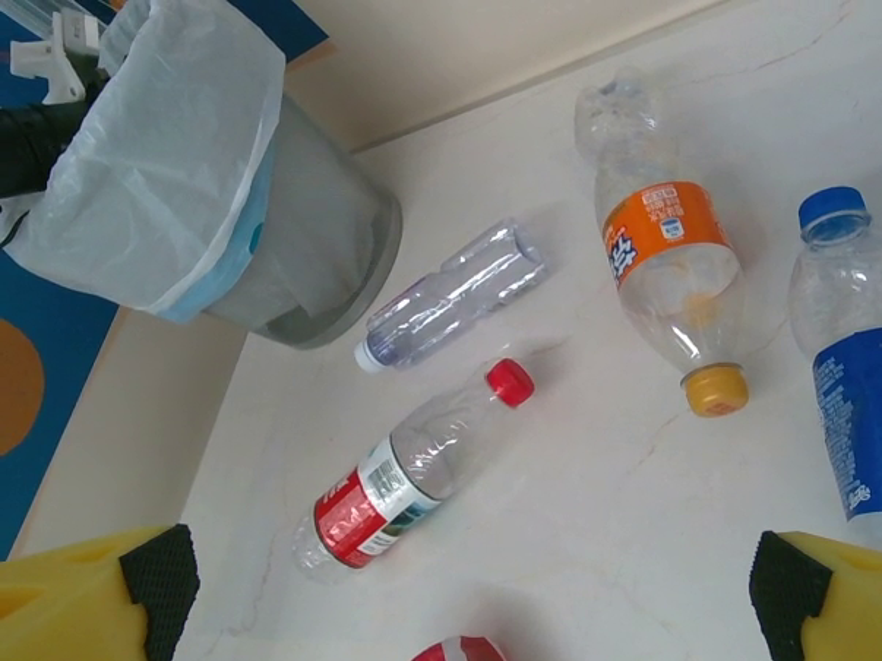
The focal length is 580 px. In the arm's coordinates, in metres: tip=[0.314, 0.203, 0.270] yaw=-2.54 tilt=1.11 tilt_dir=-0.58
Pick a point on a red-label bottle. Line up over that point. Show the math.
Red-label bottle: pixel (397, 483)
Spot straight below the gripper: (792, 632)
Offset right in the picture ~ -0.216 m
Offset up in the picture ~ 0.097 m
Picture right, in the arm's axes = (cos(yaw), sin(yaw)) = (cos(-2.54), sin(-2.54)) = (-0.824, -0.566)
Picture up, in the arm's axes = (-sin(yaw), cos(yaw)) = (0.566, -0.824)
Move = offset right * picture right + offset up * picture up = -0.216 * (-0.824, -0.566) + 0.097 * (0.566, -0.824) = (0.233, 0.042) m
New position = tip + move = (0.314, 0.203) + (0.233, 0.042) = (0.547, 0.245) m
Length of the move = sqrt(0.233**2 + 0.042**2) = 0.237 m
Lined up before the move (within 0.02 m)? 0.237 >= 0.02, so no
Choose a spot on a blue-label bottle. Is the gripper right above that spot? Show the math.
Blue-label bottle: pixel (871, 411)
Spot straight below the gripper: (792, 632)
Offset right in the picture ~ 0.060 m
Offset up in the picture ~ 0.077 m
Picture right, in the arm's axes = (cos(yaw), sin(yaw)) = (cos(-2.54), sin(-2.54)) = (-0.824, -0.566)
Picture up, in the arm's axes = (-sin(yaw), cos(yaw)) = (0.566, -0.824)
Move = offset right * picture right + offset up * picture up = 0.060 * (-0.824, -0.566) + 0.077 * (0.566, -0.824) = (-0.006, -0.097) m
New position = tip + move = (0.314, 0.203) + (-0.006, -0.097) = (0.308, 0.106) m
Length of the move = sqrt((-0.006)**2 + (-0.097)**2) = 0.097 m
Lined up (within 0.02 m)? 0.097 >= 0.02, so no
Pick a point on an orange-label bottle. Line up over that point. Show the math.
Orange-label bottle: pixel (666, 263)
Spot straight below the gripper: (792, 632)
Offset right in the picture ~ -0.008 m
Offset up in the picture ~ 0.183 m
Picture right, in the arm's axes = (cos(yaw), sin(yaw)) = (cos(-2.54), sin(-2.54)) = (-0.824, -0.566)
Picture up, in the arm's axes = (-sin(yaw), cos(yaw)) = (0.566, -0.824)
Move = offset right * picture right + offset up * picture up = -0.008 * (-0.824, -0.566) + 0.183 * (0.566, -0.824) = (0.110, -0.146) m
New position = tip + move = (0.314, 0.203) + (0.110, -0.146) = (0.424, 0.057) m
Length of the move = sqrt(0.110**2 + (-0.146)**2) = 0.183 m
Lined up before the move (within 0.02 m)? 0.183 >= 0.02, so no
